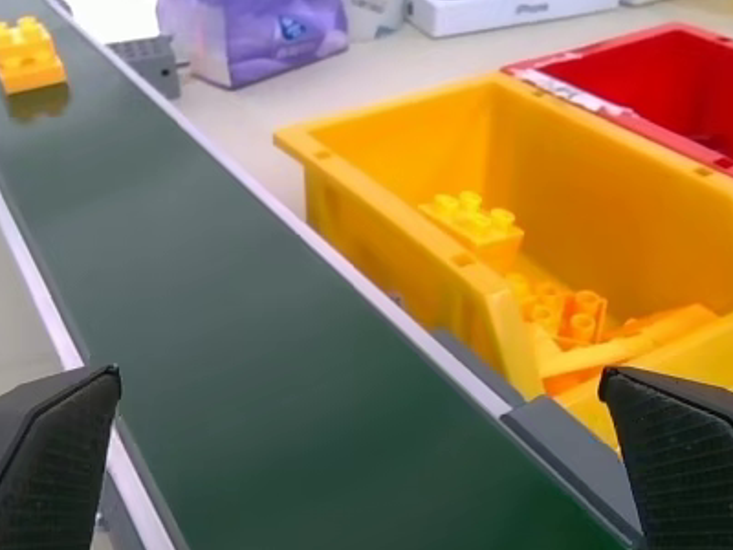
- Say the depth of point (684, 292).
- 28.5 cm.
- Say the depth of point (140, 325).
- 20.2 cm.
- Say the depth of point (94, 323).
- 20.3 cm.
- Say the depth of point (594, 446).
- 16.3 cm.
- Say the depth of point (470, 327).
- 22.2 cm.
- Say the depth of point (497, 281).
- 21.4 cm.
